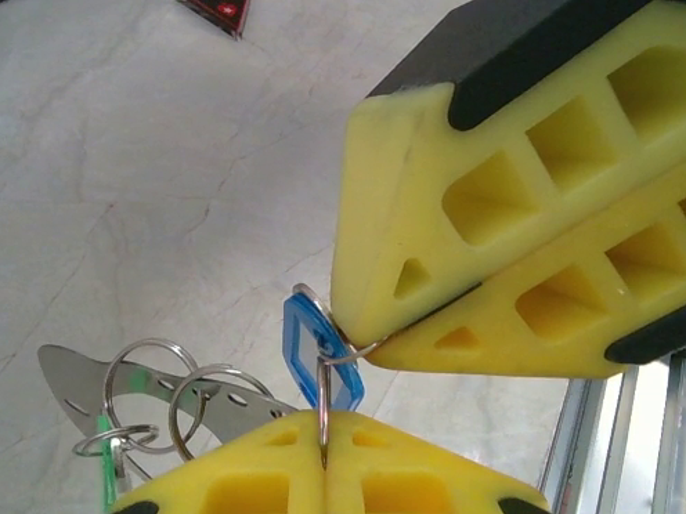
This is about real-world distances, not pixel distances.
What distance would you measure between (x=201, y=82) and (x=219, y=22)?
0.217 ft

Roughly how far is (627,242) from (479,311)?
0.079 feet

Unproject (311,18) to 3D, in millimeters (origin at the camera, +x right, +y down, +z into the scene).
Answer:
(-26, -203, 452)

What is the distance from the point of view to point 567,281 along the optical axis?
3.15 inches

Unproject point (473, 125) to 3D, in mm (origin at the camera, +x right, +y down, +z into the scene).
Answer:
(15, -15, 63)

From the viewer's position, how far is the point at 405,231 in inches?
2.78

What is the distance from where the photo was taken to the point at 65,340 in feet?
0.844

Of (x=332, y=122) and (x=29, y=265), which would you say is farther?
(x=332, y=122)

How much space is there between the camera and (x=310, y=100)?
0.398 m

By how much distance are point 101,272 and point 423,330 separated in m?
0.245

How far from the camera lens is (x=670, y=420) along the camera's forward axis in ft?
1.106

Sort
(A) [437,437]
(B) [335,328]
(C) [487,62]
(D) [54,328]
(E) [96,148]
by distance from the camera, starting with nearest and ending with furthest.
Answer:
(C) [487,62] < (B) [335,328] < (D) [54,328] < (A) [437,437] < (E) [96,148]

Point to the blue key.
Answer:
(304, 343)

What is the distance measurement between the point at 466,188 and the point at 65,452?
0.228m

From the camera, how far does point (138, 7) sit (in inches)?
15.68

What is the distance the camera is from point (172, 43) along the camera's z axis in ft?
1.270

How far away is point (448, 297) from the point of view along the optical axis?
76 mm

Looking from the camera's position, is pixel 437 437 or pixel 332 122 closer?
pixel 437 437
